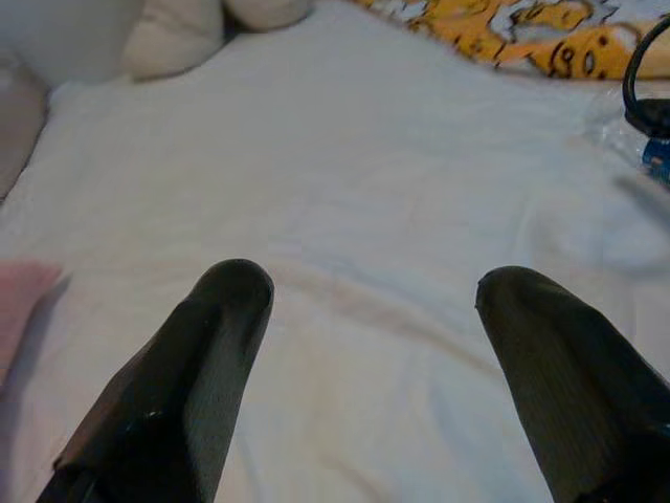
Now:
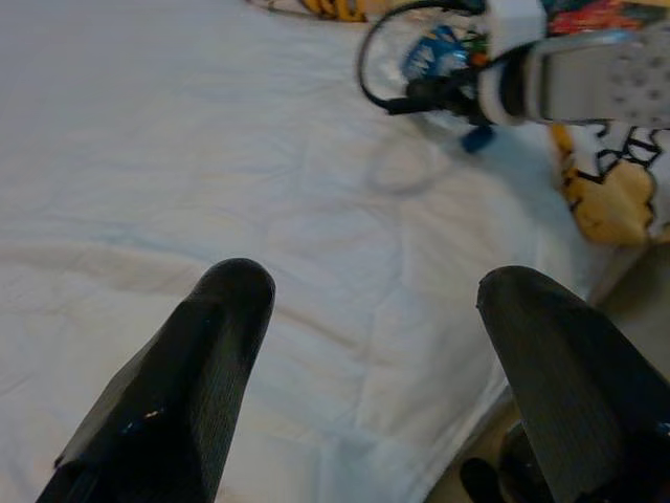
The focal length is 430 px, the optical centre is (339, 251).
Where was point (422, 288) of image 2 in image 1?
hidden
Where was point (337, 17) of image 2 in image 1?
[570, 76]
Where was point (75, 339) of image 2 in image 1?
[296, 352]
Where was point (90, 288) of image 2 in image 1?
[312, 310]
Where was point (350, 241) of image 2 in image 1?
hidden
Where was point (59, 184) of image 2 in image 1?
[297, 217]
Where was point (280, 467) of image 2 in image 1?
out of view
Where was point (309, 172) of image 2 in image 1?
[527, 232]
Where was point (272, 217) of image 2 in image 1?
[484, 273]
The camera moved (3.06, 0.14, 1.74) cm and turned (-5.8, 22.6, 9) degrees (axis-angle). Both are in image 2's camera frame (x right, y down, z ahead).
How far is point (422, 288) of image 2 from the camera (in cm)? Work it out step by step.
Match in image 1: hidden, so can't triangulate
Depth ≈ 34.0 cm
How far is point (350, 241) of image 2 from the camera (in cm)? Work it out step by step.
Match in image 1: hidden, so can't triangulate
Depth ≈ 36.4 cm
